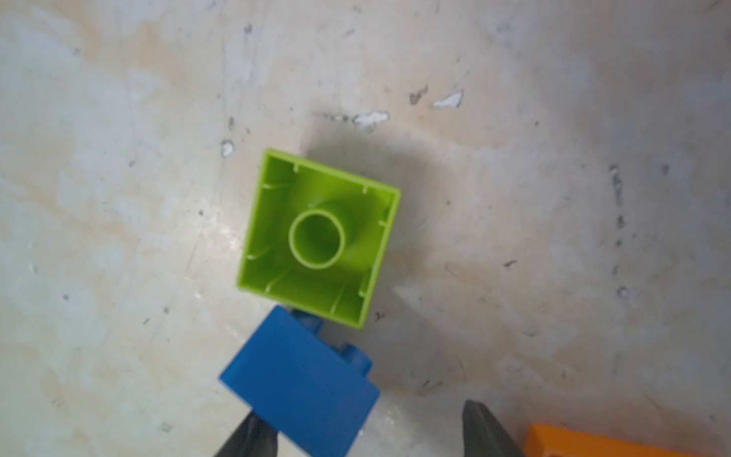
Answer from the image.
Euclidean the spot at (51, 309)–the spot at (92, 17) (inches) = 3
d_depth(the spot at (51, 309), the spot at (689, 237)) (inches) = 1
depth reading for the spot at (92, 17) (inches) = 4
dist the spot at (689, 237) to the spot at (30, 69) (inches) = 7
